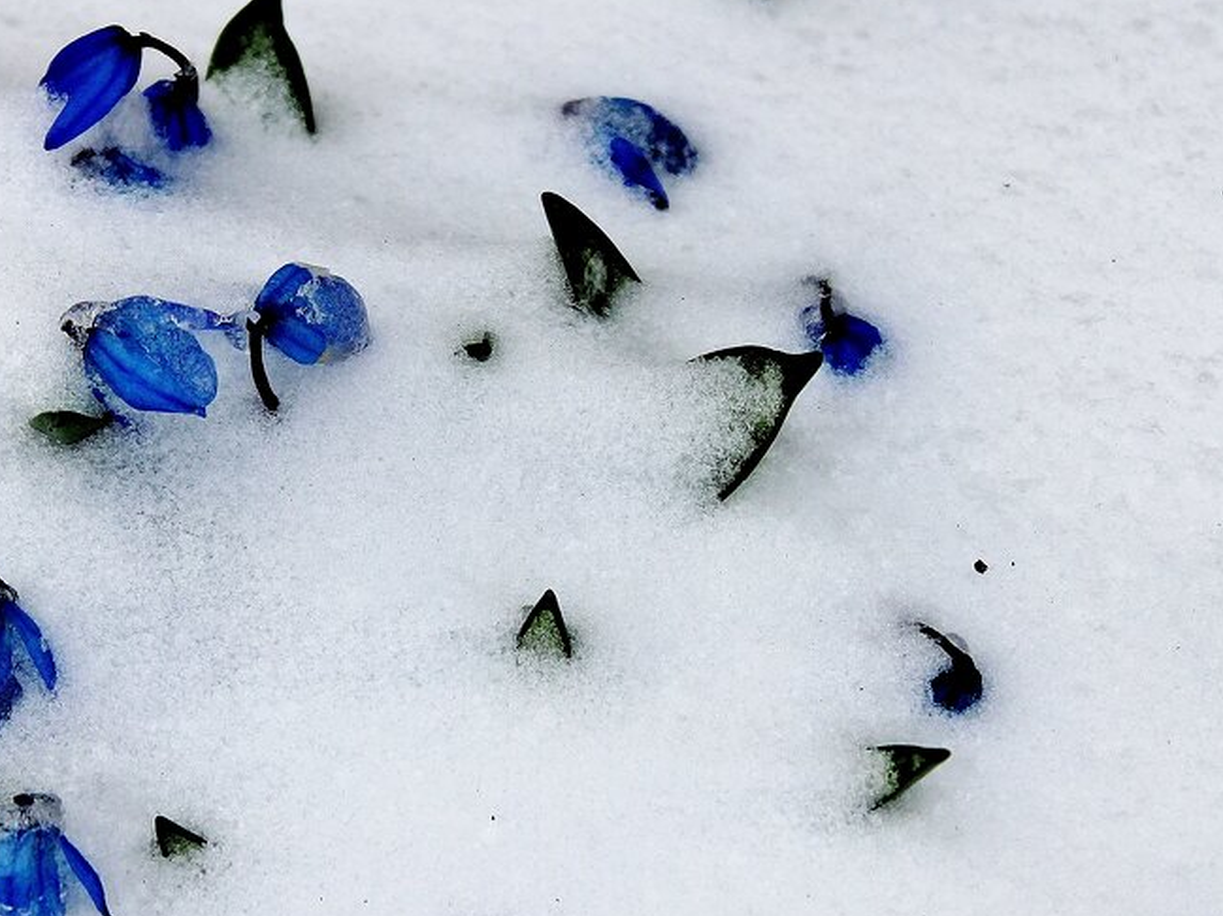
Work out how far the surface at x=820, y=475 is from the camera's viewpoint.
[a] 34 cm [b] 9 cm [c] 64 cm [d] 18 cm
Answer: a
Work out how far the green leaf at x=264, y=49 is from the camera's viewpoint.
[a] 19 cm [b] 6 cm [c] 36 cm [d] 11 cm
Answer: c
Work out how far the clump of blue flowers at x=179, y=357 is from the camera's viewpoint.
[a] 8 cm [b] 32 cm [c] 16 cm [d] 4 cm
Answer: b
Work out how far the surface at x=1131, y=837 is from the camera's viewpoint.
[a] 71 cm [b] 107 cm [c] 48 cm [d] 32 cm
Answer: d
